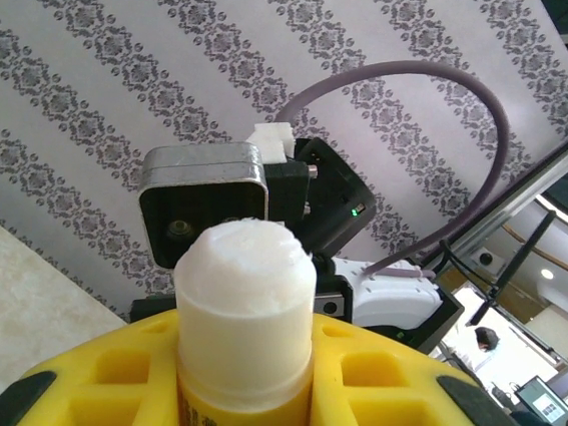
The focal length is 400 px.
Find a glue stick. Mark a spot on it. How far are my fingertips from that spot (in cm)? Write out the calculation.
Where the fingertips would meet: pixel (245, 332), depth ≈ 9.4 cm
Glue stick: pixel (244, 278), depth ≈ 5.7 cm
Forward = object depth - fingertip depth = 5.7 - 9.4 = -3.7 cm
Right of the fingertips ≈ 0.0 cm
Down from the fingertips ≈ -2.1 cm
Straight-line distance = √(forward² + right² + down²) = √((-3.7)² + 0.0² + (-2.1)²) = 4.3 cm
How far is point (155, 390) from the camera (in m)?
0.060
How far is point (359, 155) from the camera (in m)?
0.742
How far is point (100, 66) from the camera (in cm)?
65.5
